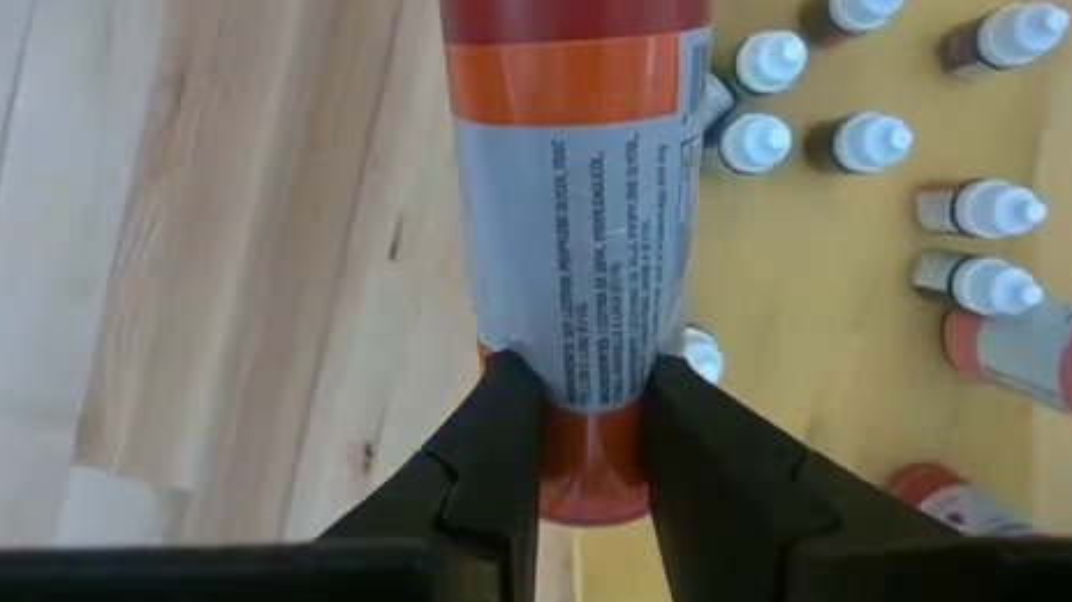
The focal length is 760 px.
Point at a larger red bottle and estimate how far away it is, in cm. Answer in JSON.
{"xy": [577, 3], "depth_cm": 8.2}
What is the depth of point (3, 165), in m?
0.257
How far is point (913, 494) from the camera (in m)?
0.255
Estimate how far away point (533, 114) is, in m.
0.087
